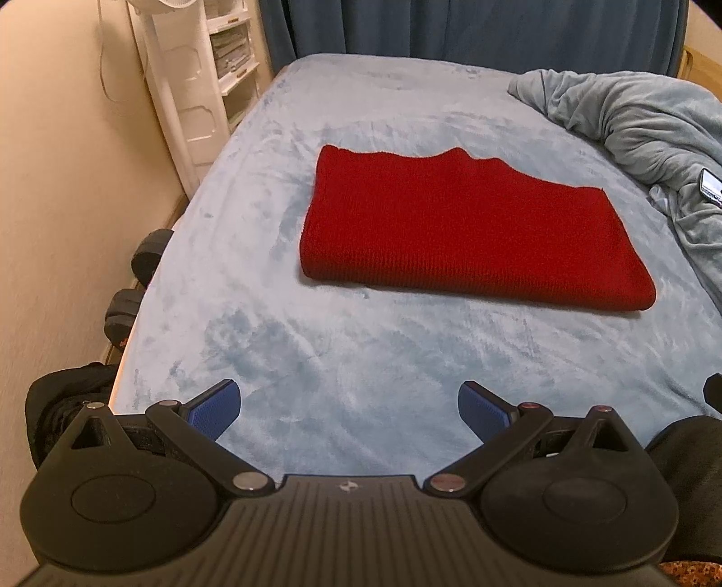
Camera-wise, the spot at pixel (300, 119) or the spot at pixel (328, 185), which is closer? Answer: spot at pixel (328, 185)
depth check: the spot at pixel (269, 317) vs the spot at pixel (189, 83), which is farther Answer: spot at pixel (189, 83)
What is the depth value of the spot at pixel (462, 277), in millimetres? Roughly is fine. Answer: 368
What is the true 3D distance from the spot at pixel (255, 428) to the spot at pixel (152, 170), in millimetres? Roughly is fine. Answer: 1046
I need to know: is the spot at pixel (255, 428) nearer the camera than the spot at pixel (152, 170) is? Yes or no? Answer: Yes.
